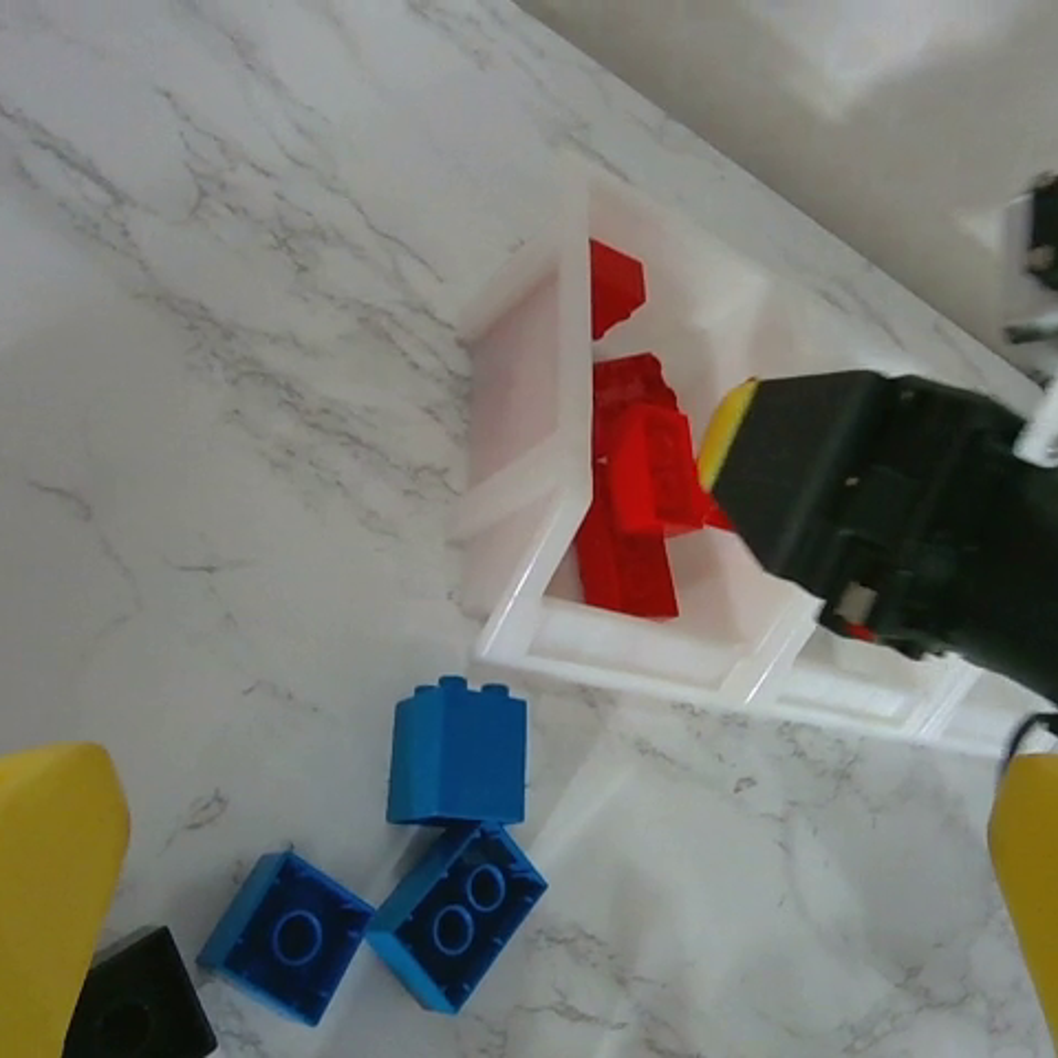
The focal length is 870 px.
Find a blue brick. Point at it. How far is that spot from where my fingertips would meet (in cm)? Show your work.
Where the fingertips would meet: pixel (556, 794), depth: about 9.5 cm
Blue brick: pixel (283, 942), depth: about 22.3 cm
Ahead = object depth - fingertip depth = 22.3 - 9.5 = 12.8 cm
Right of the fingertips: about -7.0 cm
Down from the fingertips: about 7.9 cm
Total distance = sqrt(ahead^2 + right^2 + down^2) = sqrt(12.8^2 + (-7.0)^2 + 7.9^2) = 16.6 cm
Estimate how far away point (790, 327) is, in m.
0.366
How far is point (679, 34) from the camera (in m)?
0.501
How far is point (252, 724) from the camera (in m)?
0.256
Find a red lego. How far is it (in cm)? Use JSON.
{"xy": [618, 276], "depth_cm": 32.7}
